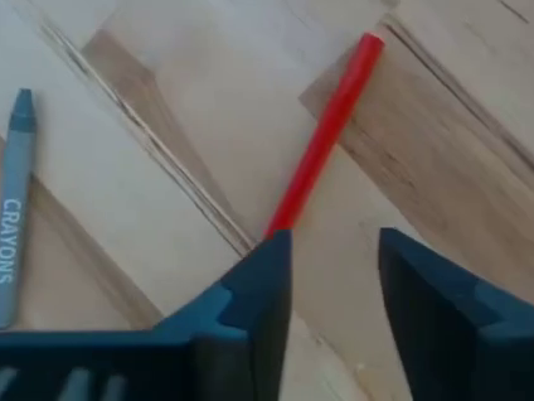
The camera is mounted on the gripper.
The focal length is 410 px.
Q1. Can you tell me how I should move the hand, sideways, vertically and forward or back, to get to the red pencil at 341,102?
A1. right 2 millimetres, up 32 millimetres, forward 34 millimetres

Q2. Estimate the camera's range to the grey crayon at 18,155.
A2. 144 millimetres

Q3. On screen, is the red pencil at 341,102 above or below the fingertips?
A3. above

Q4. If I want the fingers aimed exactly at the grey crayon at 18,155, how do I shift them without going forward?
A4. left 111 millimetres, up 12 millimetres

